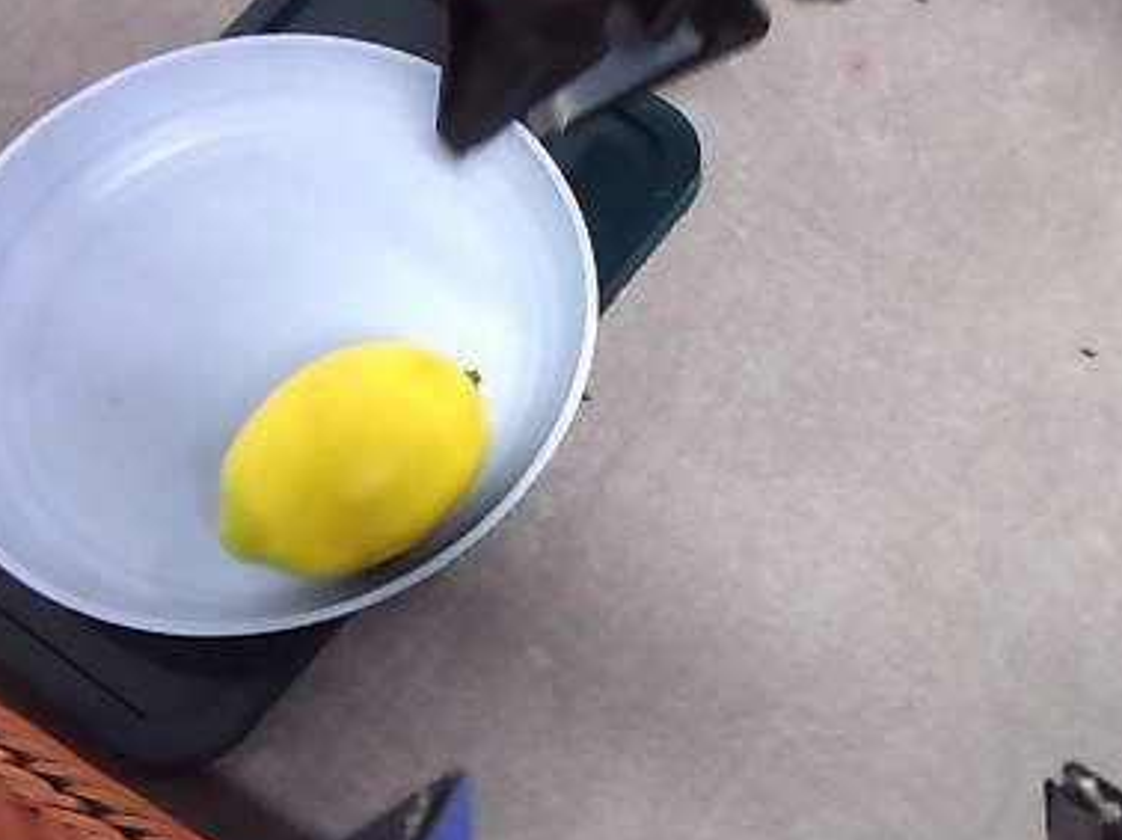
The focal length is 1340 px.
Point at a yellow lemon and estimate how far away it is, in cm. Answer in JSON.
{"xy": [363, 449], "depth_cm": 36.3}
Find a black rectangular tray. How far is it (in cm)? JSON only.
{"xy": [164, 701], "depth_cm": 39.1}
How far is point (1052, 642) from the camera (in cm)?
41.4
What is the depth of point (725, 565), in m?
0.417
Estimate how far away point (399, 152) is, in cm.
44.8
